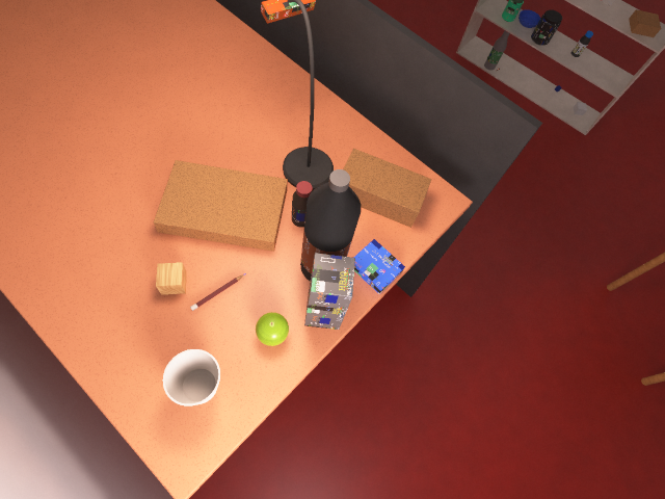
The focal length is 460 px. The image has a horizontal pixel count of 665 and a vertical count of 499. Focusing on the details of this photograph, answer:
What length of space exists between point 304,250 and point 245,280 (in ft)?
0.509

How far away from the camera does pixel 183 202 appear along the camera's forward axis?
924 millimetres

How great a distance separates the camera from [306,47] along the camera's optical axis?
4.115 feet

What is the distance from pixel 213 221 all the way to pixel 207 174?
0.116 m

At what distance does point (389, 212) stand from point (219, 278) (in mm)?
380

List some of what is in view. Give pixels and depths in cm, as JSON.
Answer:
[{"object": "cup", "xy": [191, 377], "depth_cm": 81.5}, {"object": "box", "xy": [377, 266], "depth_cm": 92.4}, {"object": "block", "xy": [170, 279], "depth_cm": 84.8}]

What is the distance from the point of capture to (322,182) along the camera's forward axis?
101.1 cm

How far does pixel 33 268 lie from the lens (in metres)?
0.875

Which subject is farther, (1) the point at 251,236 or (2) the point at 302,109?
(2) the point at 302,109

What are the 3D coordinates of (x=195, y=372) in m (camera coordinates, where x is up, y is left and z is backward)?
(-0.220, 0.244, -0.819)

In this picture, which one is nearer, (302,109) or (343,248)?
(343,248)

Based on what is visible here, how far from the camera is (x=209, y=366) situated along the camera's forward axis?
80.2 centimetres

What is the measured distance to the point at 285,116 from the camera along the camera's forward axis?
1104 millimetres

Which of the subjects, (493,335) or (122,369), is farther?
(493,335)

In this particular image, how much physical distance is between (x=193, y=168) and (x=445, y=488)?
1275 millimetres

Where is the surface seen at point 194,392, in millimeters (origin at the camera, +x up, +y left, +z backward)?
(-251, 242, -805)

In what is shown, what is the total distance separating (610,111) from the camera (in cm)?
235.3

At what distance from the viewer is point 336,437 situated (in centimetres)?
153.2
